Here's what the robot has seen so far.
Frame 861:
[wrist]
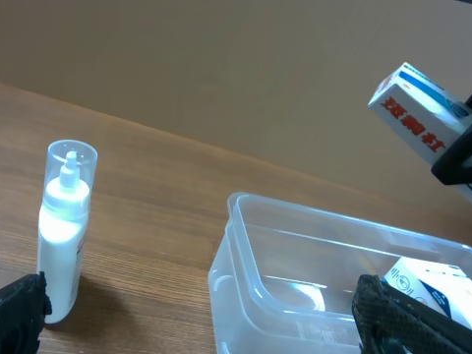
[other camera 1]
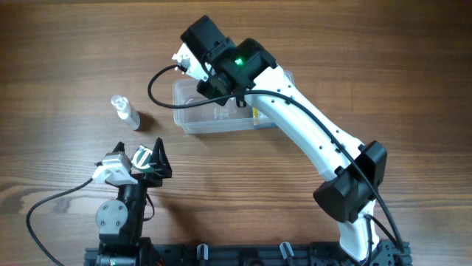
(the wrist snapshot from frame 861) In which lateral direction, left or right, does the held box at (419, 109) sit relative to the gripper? right
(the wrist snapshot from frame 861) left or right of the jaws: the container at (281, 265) right
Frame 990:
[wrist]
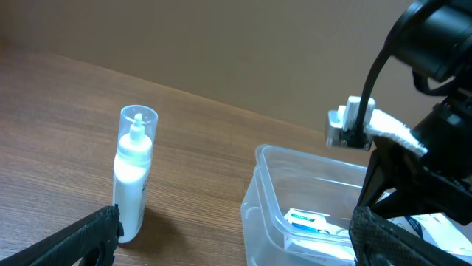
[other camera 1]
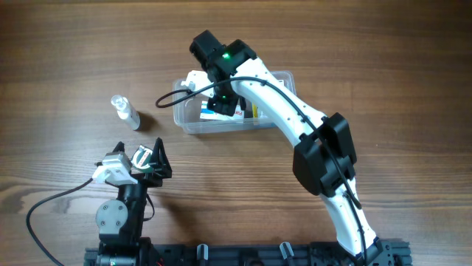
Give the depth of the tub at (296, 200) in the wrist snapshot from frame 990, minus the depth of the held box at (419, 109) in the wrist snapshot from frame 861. 160 mm
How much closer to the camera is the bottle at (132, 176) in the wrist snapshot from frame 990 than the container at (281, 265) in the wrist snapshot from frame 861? 157 mm
